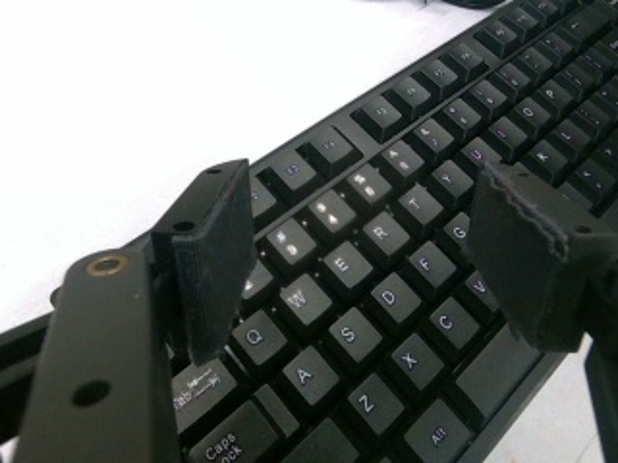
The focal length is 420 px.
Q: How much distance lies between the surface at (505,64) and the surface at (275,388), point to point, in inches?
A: 6.9 inches
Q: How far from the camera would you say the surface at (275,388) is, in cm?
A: 12.7 centimetres
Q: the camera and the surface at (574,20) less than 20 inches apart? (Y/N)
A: Y
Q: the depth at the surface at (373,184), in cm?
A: 15.7 centimetres
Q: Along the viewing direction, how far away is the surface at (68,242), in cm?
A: 16.2 centimetres
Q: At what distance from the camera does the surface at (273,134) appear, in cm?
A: 19.1 centimetres
